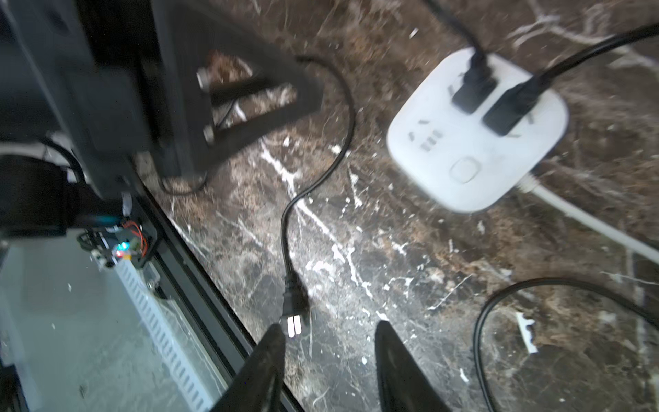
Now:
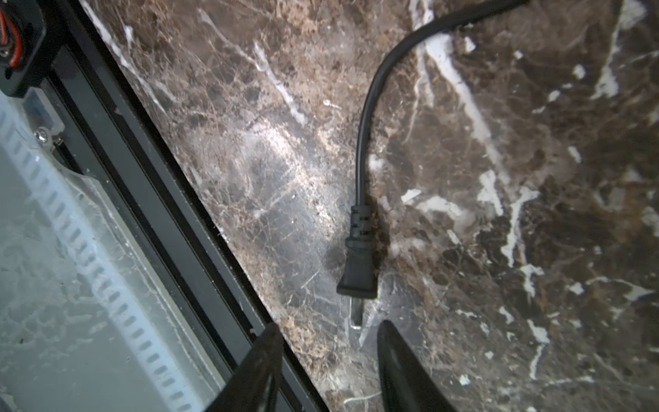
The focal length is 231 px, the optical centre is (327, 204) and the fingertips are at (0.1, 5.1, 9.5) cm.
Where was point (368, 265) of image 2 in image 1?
[292, 302]
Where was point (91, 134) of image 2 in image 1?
[172, 277]
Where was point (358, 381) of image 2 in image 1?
[316, 384]
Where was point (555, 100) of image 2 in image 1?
[344, 211]
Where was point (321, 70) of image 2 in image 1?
[264, 222]
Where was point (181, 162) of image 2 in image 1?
[213, 279]
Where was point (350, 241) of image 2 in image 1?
[285, 293]
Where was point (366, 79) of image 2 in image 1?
[279, 221]
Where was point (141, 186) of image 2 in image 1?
[195, 297]
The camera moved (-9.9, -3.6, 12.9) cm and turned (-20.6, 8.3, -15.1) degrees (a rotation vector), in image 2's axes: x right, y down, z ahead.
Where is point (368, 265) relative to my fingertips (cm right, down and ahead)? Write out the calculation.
In image 1: (292, 302)
Lens distortion: small
Without the rotation = (292, 302) rotated by (20.6, -8.3, 15.1) degrees = (248, 200)
Disparity in x = 248 - 368 = -120 px
Pixels from centre = 248 - 327 = -79 px
Depth = (focal length * move right - pixels from centre * move ahead) / disparity = (231 * (-9.9) - (-79) * 12.9) / (-120) = (-2286.9 - (-1019.1)) / (-120) = -1267.8 / (-120) = 10.6 cm
Right of the camera ~ 1.9 cm
Down from the camera ~ 2.6 cm
Offset = (right, down, depth) - fingertips = (1.9, 2.6, 10.6) - (0.1, 5.1, 9.5) = (1.8, -2.5, 1.1) cm
Is that point where the fingertips would close? no
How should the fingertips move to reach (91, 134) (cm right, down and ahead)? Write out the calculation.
In image 1: (172, 277)
Lens distortion: small
Without the rotation = (172, 277) rotated by (20.6, -8.3, 15.1) degrees = (117, 144)
Disparity in x = 117 - 91 = 26 px
Pixels from centre = 117 - 327 = -210 px
Depth = (focal length * move right - pixels from centre * move ahead) / disparity = (231 * (-9.9) - (-210) * 12.9) / 26 = (-2286.9 - (-2709)) / 26 = 422.1 / 26 = 16.2 cm
Right of the camera ~ -16.7 cm
Down from the camera ~ -4.6 cm
Offset = (right, down, depth) - fingertips = (-16.7, -4.6, 16.2) - (0.1, 5.1, 9.5) = (-16.8, -9.7, 6.7) cm
Is that point where the fingertips would close? no
